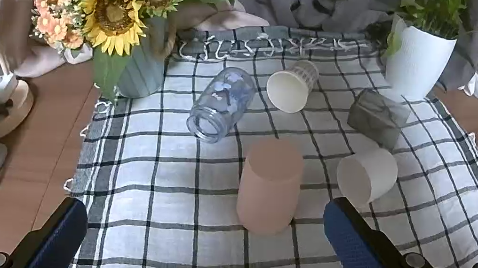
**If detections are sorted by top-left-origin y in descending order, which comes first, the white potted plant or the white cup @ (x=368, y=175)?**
the white cup

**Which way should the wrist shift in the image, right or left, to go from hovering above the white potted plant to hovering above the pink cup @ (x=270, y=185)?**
left

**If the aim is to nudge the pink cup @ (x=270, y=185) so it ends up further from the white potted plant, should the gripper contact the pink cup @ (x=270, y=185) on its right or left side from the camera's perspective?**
right

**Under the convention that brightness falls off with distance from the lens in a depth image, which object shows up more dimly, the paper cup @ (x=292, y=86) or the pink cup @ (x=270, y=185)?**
the paper cup

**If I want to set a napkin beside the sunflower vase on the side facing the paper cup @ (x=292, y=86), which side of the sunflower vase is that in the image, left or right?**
right

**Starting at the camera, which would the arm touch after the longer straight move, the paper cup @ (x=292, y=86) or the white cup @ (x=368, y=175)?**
the paper cup

